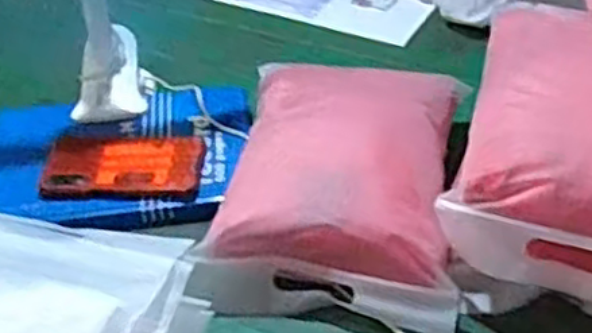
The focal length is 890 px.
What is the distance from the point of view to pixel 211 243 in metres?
0.793

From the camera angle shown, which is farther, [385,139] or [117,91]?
[117,91]

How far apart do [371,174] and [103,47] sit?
387 millimetres

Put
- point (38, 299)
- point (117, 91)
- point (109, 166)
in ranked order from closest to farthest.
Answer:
point (38, 299)
point (109, 166)
point (117, 91)

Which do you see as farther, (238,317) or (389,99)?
(389,99)

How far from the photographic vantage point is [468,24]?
1.128 m

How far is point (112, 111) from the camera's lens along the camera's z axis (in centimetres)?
100.7

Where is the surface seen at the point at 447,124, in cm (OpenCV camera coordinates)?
(15.5, -4.3, 90.9)

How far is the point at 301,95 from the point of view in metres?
0.932

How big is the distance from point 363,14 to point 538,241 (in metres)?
0.537

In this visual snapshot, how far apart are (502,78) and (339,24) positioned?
388 millimetres

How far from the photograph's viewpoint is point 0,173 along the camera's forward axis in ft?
3.017

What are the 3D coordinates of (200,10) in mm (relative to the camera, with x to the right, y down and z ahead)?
(-134, -220, 1242)

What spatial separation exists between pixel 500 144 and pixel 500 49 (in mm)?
145

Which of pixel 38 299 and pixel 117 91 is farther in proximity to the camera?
pixel 117 91

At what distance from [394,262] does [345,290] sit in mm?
53

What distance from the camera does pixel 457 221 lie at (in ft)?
2.478

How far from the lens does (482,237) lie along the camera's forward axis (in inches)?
29.68

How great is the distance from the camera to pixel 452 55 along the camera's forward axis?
1.134 meters

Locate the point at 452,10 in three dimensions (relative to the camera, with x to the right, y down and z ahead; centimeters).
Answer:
(20.2, -20.1, 113.9)

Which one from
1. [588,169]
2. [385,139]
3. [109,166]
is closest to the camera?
[588,169]

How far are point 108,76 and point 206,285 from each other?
329mm

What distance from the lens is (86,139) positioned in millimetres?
947
